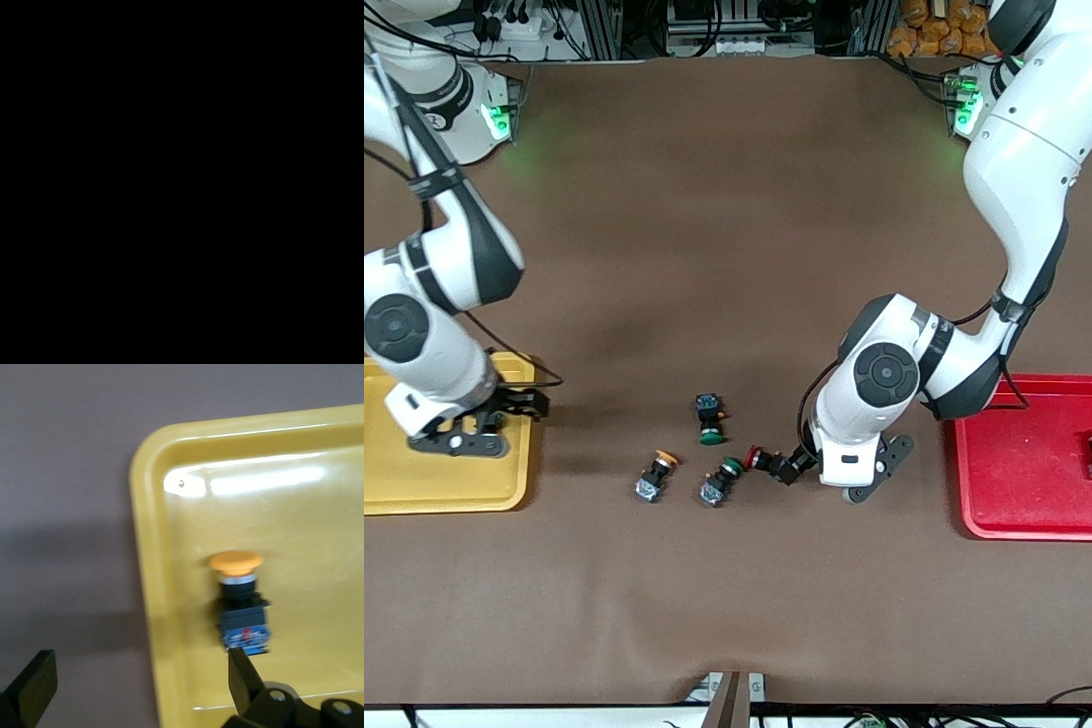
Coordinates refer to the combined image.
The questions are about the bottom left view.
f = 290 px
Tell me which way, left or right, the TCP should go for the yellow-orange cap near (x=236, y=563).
Right.
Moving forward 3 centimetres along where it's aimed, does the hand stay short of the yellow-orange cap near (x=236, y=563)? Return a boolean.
True
